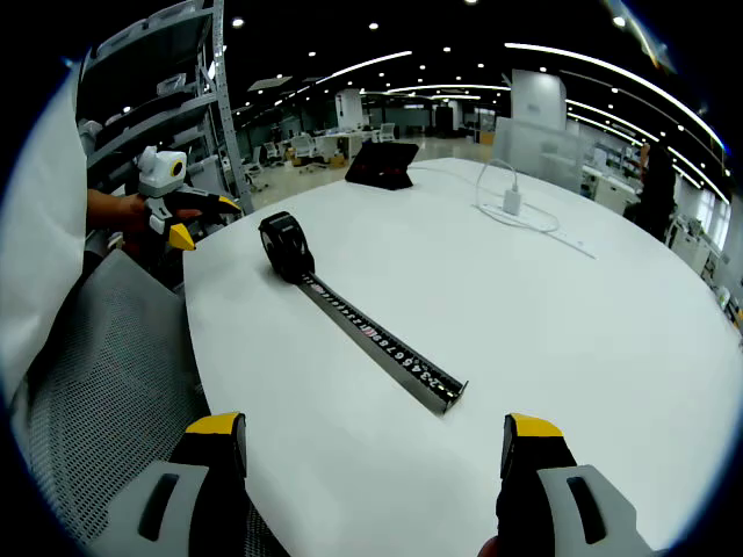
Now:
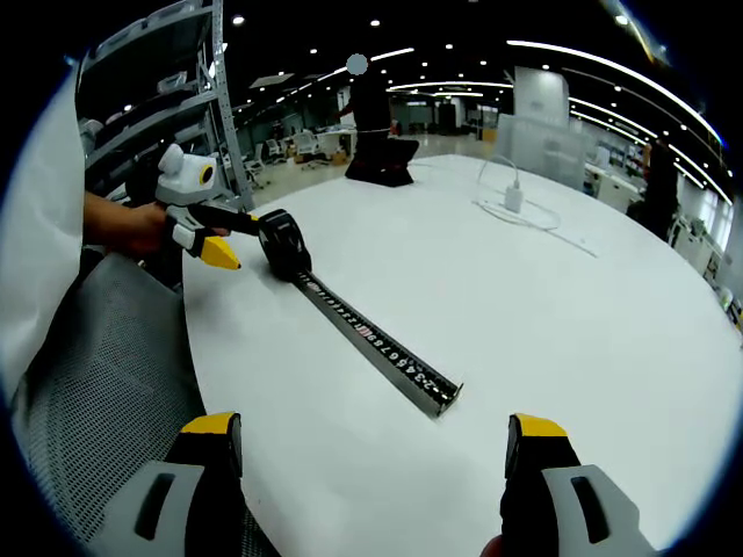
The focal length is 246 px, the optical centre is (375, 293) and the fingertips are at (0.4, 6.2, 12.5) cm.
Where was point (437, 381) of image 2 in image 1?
[442, 380]
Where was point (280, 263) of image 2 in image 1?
[283, 266]
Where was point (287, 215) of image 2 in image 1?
[290, 217]
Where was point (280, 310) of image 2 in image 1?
[284, 311]
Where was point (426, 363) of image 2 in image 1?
[431, 362]
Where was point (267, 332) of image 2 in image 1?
[273, 334]
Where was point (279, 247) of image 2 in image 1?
[282, 250]
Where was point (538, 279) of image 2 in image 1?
[537, 281]
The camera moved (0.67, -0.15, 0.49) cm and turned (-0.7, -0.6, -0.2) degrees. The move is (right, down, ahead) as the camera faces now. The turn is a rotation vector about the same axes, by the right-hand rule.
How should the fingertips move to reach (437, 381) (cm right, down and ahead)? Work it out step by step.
Match in image 1: (442, 380)
Lens distortion: small
Corrected for the turn = (442, 380) rotated by (0.7, 0.6, 0.2) degrees = (444, 377)
Shift in x = 444 - 437 = 7 px, too small to triangulate
Depth by eye ≈ 16.9 cm
Right of the camera ≈ 4.6 cm
Down from the camera ≈ 6.5 cm
From the fingertips = (right, down, depth) - fingertips = (4.6, 6.5, 16.9) - (0.4, 6.2, 12.5) = (4.2, 0.3, 4.4) cm
If I closed now, would that point be between the fingertips? no
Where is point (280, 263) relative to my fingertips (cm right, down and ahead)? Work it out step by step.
Match in image 1: (283, 266)
Lens distortion: small
Corrected for the turn = (283, 266) rotated by (0.7, 0.6, 0.2) degrees = (286, 263)
Shift in x = 286 - 280 = 6 px, too small to triangulate
Depth by eye ≈ 30.0 cm
Right of the camera ≈ -12.3 cm
Down from the camera ≈ -3.9 cm
From the fingertips = (right, down, depth) - fingertips = (-12.3, -3.9, 30.0) - (0.4, 6.2, 12.5) = (-12.7, -10.1, 17.5) cm
If I closed now, would that point be between the fingertips? no
